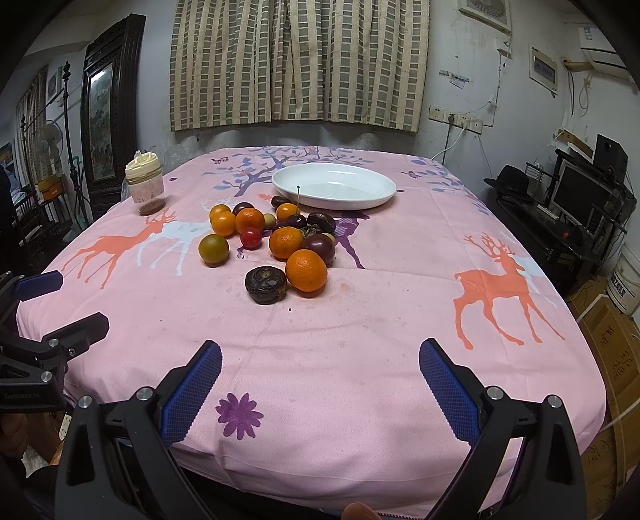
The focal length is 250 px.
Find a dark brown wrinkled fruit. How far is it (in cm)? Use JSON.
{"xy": [266, 285], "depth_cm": 24.0}
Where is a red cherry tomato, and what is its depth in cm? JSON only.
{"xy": [251, 238], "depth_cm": 31.6}
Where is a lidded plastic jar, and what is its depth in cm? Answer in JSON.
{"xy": [145, 183], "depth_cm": 37.7}
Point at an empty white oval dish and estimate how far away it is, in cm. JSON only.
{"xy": [372, 200], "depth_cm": 39.8}
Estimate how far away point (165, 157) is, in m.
1.140
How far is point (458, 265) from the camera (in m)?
0.307
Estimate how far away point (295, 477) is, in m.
0.117
